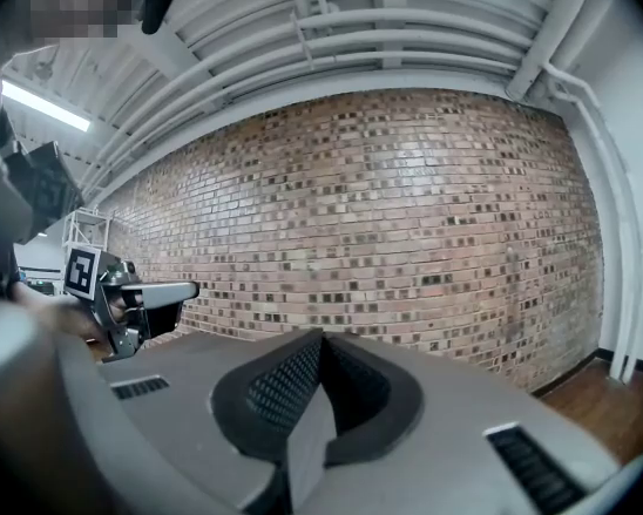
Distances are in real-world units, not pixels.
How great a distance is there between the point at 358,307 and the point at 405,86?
1.55 m

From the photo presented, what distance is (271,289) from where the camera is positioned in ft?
3.33

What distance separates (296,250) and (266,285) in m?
0.28

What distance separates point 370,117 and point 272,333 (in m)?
1.49

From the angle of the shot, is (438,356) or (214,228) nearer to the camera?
(438,356)

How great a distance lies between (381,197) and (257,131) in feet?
3.43

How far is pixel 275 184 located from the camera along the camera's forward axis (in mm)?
1041

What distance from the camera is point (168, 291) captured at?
18.6 cm

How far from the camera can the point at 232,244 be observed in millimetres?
1088

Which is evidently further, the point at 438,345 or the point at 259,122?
the point at 259,122

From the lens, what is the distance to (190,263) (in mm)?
1173

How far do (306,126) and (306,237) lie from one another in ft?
2.57

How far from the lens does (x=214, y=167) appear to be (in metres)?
1.17

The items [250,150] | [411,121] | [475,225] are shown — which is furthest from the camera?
[250,150]

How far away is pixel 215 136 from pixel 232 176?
0.56 m

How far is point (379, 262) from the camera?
2.943ft

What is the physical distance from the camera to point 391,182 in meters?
0.89

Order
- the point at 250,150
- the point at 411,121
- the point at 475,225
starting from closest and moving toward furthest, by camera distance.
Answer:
the point at 475,225 < the point at 411,121 < the point at 250,150

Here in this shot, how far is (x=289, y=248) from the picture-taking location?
39.45 inches

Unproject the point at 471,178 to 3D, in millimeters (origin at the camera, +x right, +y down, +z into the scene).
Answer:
(882, -441, 793)

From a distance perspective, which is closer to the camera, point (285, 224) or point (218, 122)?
point (285, 224)

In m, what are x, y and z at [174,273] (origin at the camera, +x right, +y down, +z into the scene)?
(-1.209, 0.159, 1.217)

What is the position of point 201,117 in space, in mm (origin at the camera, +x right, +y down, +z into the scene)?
(-1290, -1454, 1323)
